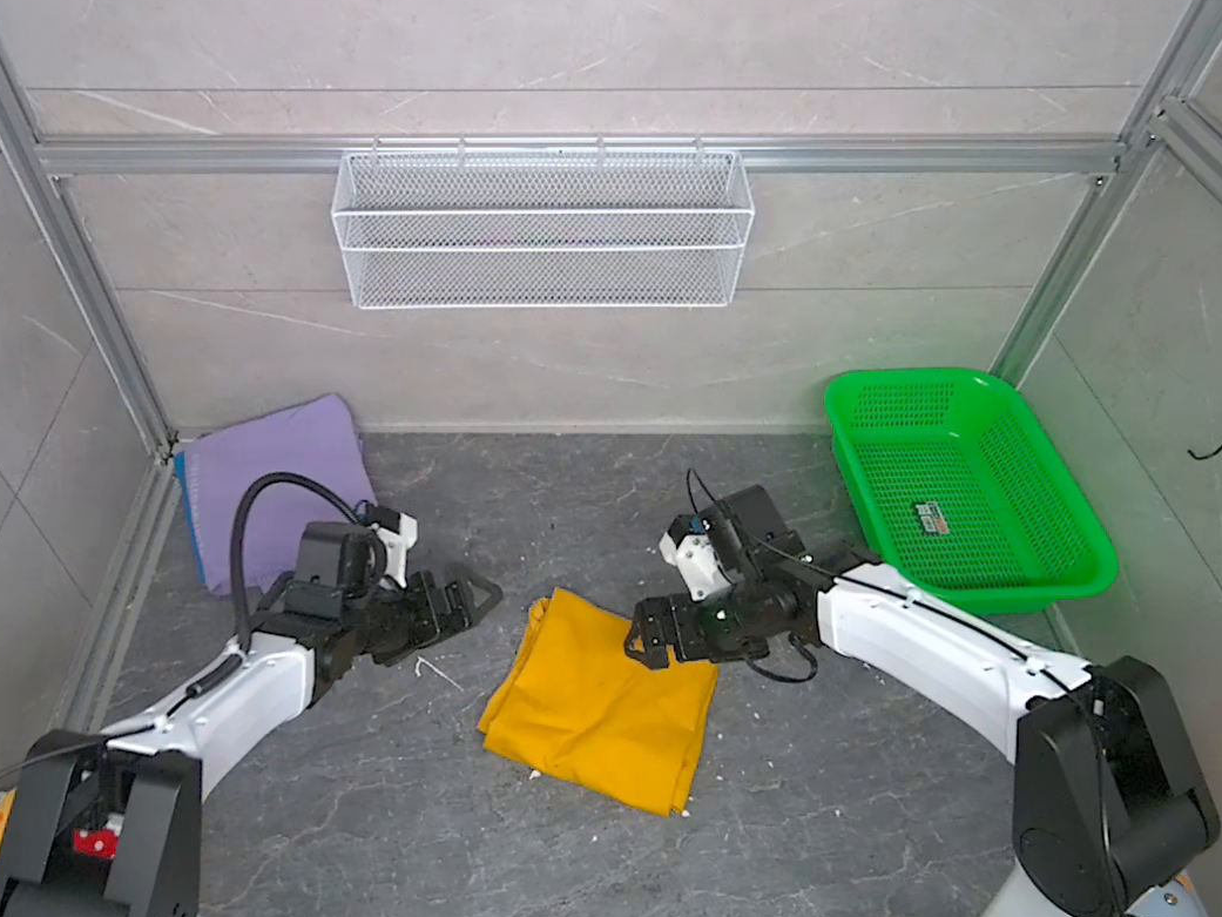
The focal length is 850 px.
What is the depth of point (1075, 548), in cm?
101.9
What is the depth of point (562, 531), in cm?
112.1
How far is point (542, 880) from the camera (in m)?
0.85
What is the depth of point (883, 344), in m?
1.16
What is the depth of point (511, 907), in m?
0.83
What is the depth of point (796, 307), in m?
1.11
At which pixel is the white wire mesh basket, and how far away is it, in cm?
(398, 247), 89.8 cm
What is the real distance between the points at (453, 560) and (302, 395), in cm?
33.8
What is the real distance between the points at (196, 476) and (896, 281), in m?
0.94
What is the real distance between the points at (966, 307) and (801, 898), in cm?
76.0
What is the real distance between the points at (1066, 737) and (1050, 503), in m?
0.71
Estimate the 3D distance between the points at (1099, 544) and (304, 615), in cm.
90.2
